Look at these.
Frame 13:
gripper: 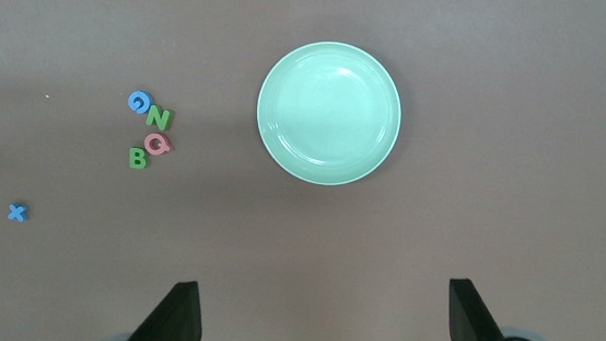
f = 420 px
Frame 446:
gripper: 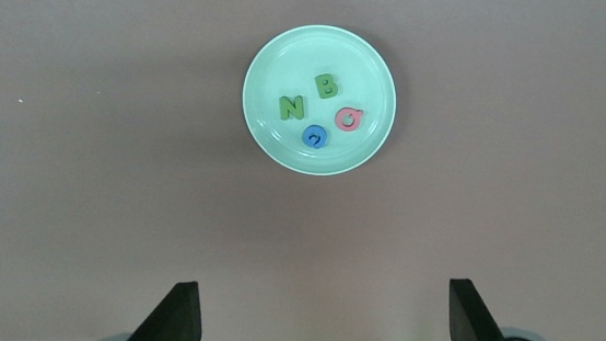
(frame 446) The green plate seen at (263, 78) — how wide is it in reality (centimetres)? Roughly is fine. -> roughly 20 cm
